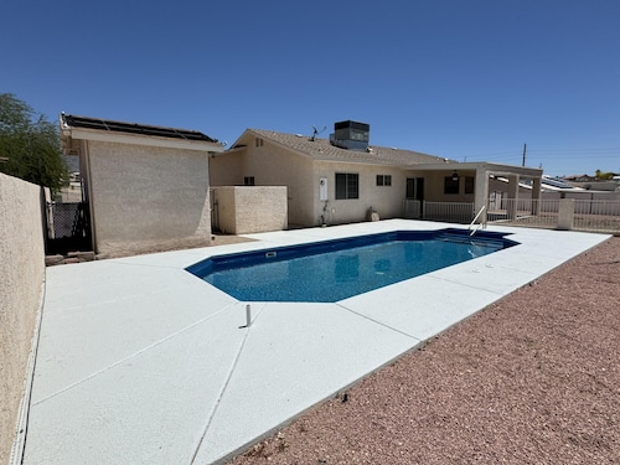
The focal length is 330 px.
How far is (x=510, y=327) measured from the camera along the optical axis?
4365 mm

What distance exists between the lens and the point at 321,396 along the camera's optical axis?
3.01m

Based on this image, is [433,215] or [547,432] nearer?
[547,432]

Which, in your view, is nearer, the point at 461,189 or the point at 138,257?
the point at 138,257

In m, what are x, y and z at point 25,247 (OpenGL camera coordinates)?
(-3.86, -0.19, -4.72)

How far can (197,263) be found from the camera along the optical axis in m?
8.68

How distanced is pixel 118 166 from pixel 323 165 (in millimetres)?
8312

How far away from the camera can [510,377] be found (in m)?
3.25

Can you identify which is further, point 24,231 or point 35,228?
point 35,228

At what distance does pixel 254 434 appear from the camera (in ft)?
8.47

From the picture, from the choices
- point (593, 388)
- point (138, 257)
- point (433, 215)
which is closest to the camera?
point (593, 388)

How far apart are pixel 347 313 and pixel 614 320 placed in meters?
3.88

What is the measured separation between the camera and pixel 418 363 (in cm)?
356

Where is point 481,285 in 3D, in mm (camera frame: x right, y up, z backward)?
(3354, -1025, -6148)

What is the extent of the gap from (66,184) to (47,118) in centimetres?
444

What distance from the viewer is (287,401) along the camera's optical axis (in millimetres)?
2978

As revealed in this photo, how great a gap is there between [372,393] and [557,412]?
1.58m

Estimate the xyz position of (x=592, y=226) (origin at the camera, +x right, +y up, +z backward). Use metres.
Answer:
(12.33, 0.29, -13.43)

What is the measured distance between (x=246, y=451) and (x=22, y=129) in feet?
85.8

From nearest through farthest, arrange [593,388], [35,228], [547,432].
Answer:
[547,432] → [593,388] → [35,228]

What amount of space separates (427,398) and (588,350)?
2374 millimetres

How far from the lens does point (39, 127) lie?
836 inches

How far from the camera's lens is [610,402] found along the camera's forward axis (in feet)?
9.20
